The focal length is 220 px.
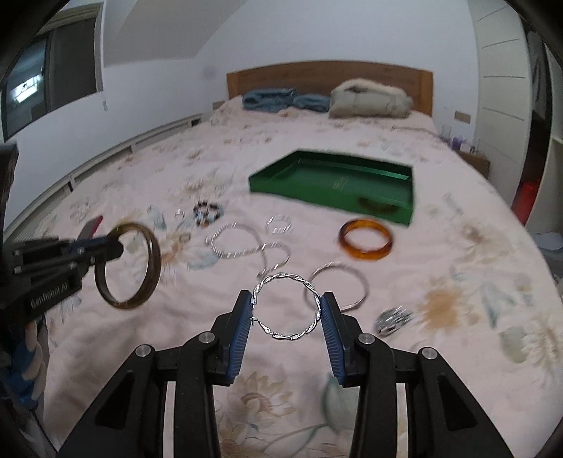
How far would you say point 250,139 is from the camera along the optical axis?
825 millimetres

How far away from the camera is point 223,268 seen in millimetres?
257

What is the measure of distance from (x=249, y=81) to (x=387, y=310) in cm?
216.5

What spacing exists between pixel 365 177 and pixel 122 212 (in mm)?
575

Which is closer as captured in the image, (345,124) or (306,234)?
(306,234)

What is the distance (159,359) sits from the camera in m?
0.063

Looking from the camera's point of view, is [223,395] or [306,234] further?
[306,234]

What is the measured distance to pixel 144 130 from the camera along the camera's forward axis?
4.762ft

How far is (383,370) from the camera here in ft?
0.189

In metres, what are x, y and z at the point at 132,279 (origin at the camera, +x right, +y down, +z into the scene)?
(-0.215, 0.056, 0.246)

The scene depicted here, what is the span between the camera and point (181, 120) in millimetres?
1818

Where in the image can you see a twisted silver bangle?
[281,277]

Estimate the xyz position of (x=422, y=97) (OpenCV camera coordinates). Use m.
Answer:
(1.077, -1.130, 1.192)

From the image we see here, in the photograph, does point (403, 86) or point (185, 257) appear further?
point (403, 86)

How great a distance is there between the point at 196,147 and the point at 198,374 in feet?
3.312

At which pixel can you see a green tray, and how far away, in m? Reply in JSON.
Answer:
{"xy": [316, 190], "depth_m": 0.342}

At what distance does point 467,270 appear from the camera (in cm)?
20.7

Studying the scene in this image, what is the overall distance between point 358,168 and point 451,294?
378 mm

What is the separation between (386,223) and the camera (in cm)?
30.5

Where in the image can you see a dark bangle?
(155, 262)
